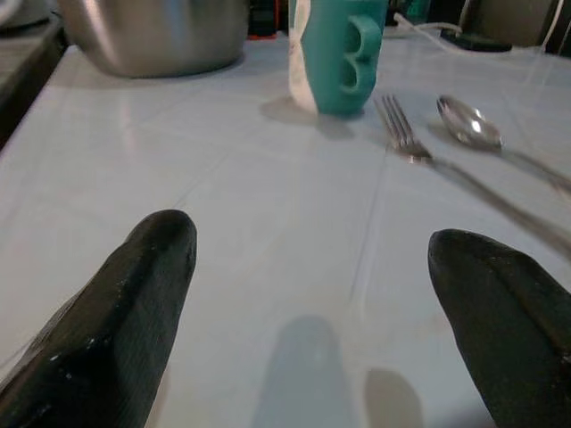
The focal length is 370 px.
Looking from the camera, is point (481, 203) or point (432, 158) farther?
point (432, 158)

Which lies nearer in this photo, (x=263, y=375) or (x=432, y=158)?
(x=263, y=375)

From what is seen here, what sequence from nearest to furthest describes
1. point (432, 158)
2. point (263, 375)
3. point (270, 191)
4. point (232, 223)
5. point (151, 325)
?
point (151, 325)
point (263, 375)
point (232, 223)
point (270, 191)
point (432, 158)

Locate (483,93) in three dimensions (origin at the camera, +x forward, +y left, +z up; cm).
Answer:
(39.4, -21.2, 13.2)

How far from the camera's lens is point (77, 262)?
0.167 meters

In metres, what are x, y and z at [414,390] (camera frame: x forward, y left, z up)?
(0.121, -0.042, -0.059)

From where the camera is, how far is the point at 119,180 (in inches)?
9.00

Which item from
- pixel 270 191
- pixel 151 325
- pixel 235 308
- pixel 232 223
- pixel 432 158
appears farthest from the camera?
pixel 432 158

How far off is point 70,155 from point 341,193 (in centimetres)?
19.6

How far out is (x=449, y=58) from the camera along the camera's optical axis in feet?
1.759

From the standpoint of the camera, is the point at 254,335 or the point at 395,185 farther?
the point at 395,185

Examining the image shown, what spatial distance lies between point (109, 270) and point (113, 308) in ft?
0.038

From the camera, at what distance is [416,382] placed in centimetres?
12.3

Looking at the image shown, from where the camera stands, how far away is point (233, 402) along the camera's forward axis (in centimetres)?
11.6

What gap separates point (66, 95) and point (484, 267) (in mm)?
422

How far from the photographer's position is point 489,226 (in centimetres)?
19.4

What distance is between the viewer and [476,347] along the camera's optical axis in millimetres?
78

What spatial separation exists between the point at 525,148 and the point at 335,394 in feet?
0.838

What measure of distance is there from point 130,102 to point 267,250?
261 millimetres

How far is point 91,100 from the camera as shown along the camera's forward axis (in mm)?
360

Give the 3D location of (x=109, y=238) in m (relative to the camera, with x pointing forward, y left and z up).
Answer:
(0.181, 0.091, -0.012)

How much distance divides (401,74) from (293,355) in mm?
415

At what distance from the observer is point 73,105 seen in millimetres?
348
